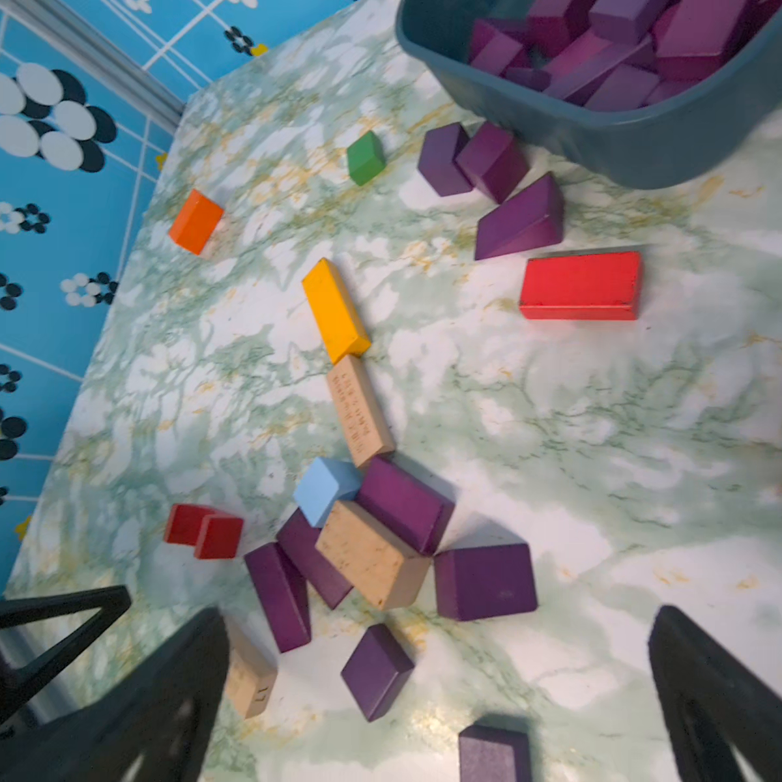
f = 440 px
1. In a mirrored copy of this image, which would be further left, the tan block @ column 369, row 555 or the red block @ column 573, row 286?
the red block
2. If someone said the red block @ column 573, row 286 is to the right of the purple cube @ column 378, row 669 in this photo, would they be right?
yes
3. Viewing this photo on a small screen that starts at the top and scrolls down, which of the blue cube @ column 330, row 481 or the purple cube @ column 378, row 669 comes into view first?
the blue cube
